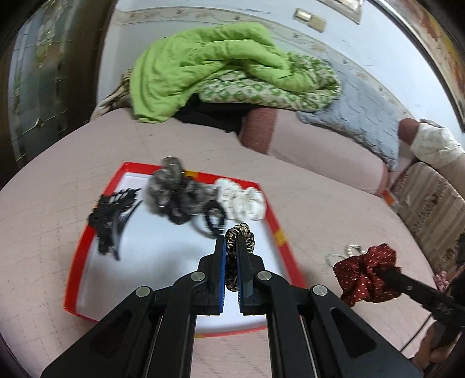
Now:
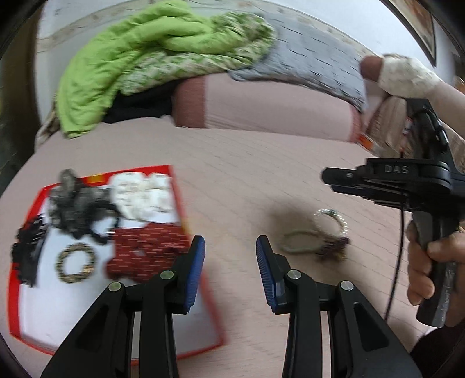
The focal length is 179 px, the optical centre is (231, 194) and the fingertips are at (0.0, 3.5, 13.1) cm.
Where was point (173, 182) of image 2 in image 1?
[266, 199]
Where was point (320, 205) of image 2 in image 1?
[350, 241]
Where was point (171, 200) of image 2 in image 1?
[264, 212]
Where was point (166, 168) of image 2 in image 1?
[257, 186]
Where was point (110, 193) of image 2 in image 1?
[217, 193]
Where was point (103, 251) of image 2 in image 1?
[203, 241]
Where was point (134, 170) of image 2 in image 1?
[232, 179]
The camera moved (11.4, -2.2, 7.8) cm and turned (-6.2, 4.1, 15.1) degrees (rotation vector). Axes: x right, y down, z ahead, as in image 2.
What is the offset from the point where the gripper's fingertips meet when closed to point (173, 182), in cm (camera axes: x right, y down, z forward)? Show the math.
Same point in image 1: (266, 199)
Lens distortion: small
With the camera's turn undone = (266, 199) rotated by (6.2, -4.1, -15.1) degrees = (251, 172)
Shift in x = 251 - 173 = 78 px
Pixels from centre = 251 - 231 = 20 px
Depth = (focal length * move right - pixels from centre * move ahead) / shift = (179 * 11.4 - 20 * 7.8) / 78 = (2040.6 - 156) / 78 = 1884.6 / 78 = 24.2 cm
Right of the camera: about -8.0 cm
Down from the camera: about -1.7 cm
Offset = (right, down, depth) - fingertips = (-8.0, -1.7, 24.2) - (0.0, 3.5, 13.1) = (-8.0, -5.2, 11.1) cm
Between the fingers? no
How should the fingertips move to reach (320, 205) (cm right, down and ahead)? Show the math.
Same point in image 1: (350, 241)
Lens distortion: too large to triangulate
Depth by eye: about 29.7 cm
Right of the camera: about 16.2 cm
Down from the camera: about 2.0 cm
Offset = (right, down, depth) - fingertips = (16.2, 2.0, 29.7) - (0.0, 3.5, 13.1) = (16.2, -1.5, 16.6) cm
Between the fingers? no
